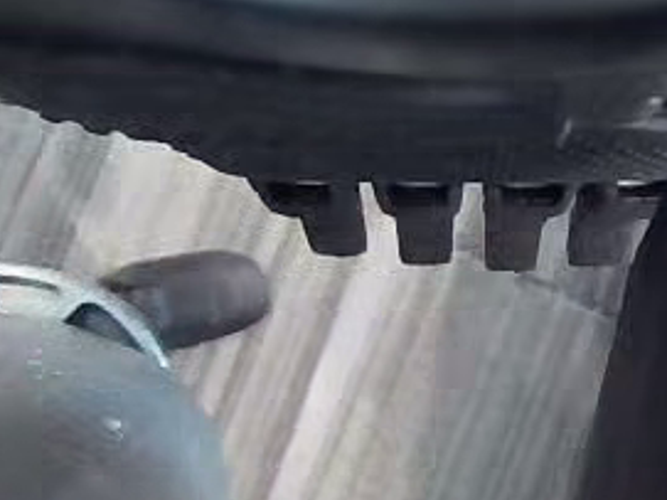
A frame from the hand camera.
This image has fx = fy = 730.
Operator: I'd like to know which is nearer the camera: the spot at (13, 87) or the spot at (390, 434). Answer in a sentence.
Robot: I'd say the spot at (13, 87).
Operator: What's the distance from my viewpoint to the spot at (486, 439)? [cm] Tell me briefly.
Robot: Somewhere near 63.0 cm.
Operator: At what distance from the camera does the spot at (75, 227) appear? [cm] Tell me briefly.
Robot: About 56.7 cm.
Operator: Which object, the spot at (33, 471) or the spot at (62, 225), has more distance to the camera? Answer in a sentence.
Robot: The spot at (62, 225) is the farther one.
Operator: How far off is the spot at (75, 227) from the spot at (486, 439)? [cm] Tell me briefly.
Robot: ~36.8 cm
Operator: Depth estimate for the spot at (446, 498), please. [cm] Tell me briefly.
Robot: Maybe 62.5 cm.
